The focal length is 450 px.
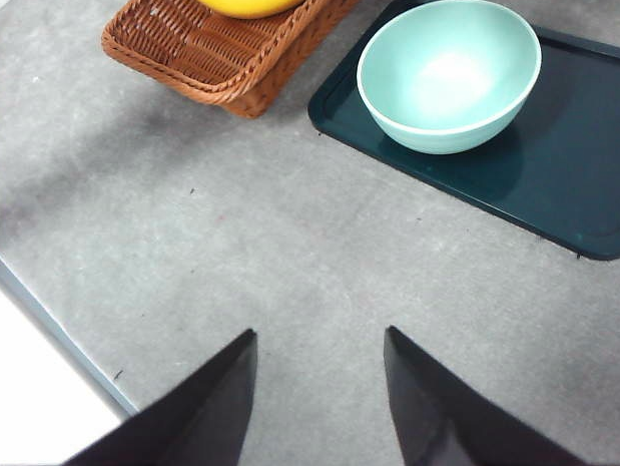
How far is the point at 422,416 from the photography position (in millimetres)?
89

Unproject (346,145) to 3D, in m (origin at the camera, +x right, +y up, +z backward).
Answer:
(0.030, 0.073, -0.375)

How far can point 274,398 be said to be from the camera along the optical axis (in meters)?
0.299

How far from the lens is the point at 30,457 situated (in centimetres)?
32.9

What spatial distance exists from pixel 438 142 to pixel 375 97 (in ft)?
0.212

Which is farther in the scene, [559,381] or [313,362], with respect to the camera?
[313,362]

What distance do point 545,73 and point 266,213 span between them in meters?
0.243

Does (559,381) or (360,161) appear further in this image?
(360,161)

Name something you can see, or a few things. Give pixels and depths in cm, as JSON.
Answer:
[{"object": "bowl", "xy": [450, 76], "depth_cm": 35.6}]

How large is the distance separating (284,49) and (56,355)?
30.2cm

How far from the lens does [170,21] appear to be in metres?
0.460

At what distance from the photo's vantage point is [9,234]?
437 mm

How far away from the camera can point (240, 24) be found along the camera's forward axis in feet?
1.512

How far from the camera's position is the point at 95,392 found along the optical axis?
0.338 metres

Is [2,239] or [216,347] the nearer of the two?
[216,347]

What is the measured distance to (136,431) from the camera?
75mm

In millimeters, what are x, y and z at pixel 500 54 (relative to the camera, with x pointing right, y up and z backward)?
(138, 130, -328)

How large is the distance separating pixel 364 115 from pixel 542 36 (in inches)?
6.07
